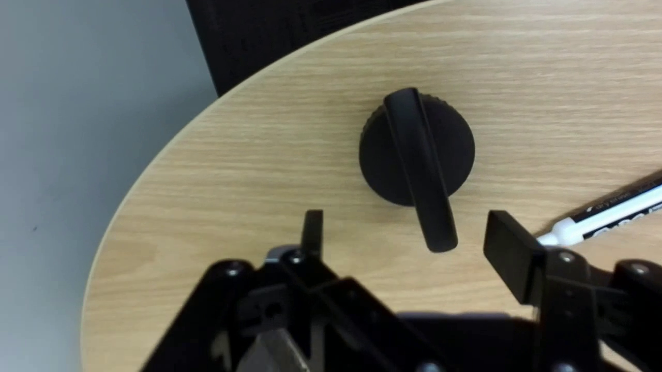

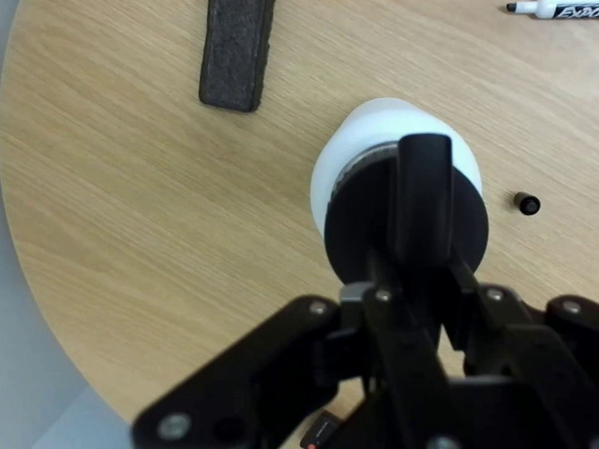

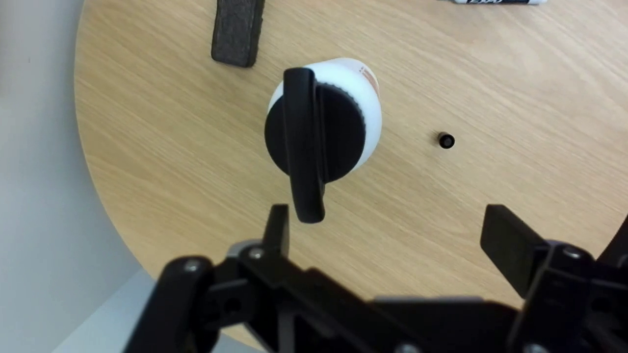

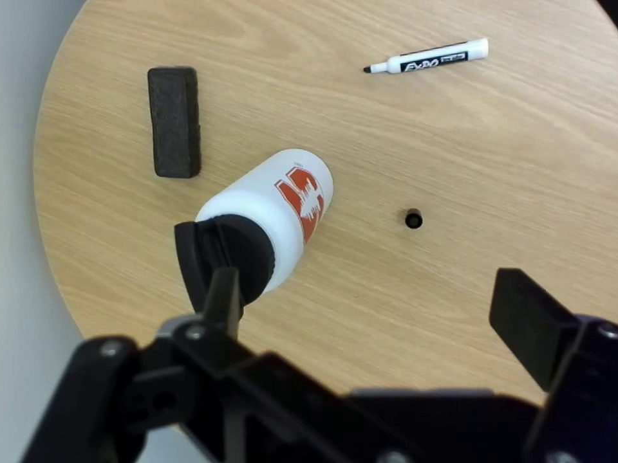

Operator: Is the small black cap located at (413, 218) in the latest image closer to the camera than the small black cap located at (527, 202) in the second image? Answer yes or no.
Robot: No
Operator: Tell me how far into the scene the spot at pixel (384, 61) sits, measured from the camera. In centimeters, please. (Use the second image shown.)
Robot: Approximately 40.0 centimetres
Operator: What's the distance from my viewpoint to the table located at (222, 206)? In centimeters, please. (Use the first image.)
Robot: Approximately 27.1 centimetres
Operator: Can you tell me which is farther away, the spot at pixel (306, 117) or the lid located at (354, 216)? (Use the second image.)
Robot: The spot at pixel (306, 117)
